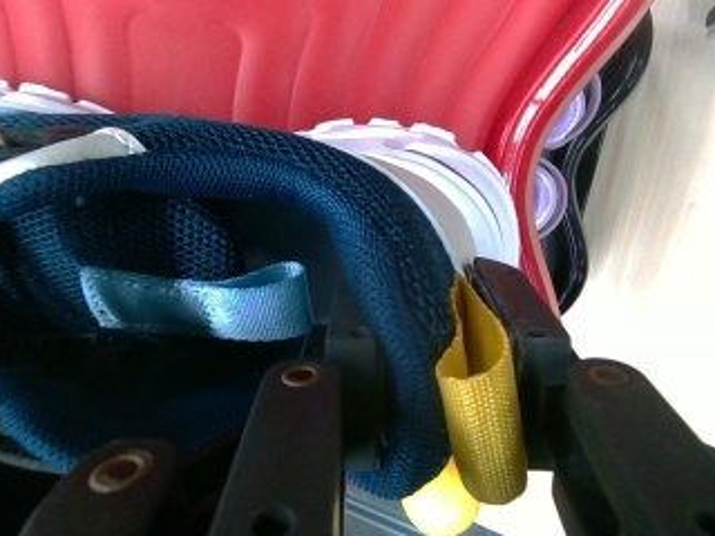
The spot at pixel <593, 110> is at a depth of 32.3 cm.
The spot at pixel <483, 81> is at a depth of 17.7 cm.
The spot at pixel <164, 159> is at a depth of 8.6 cm.
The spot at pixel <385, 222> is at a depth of 8.6 cm.
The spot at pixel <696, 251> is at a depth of 41.1 cm.
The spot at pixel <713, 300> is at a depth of 41.2 cm.
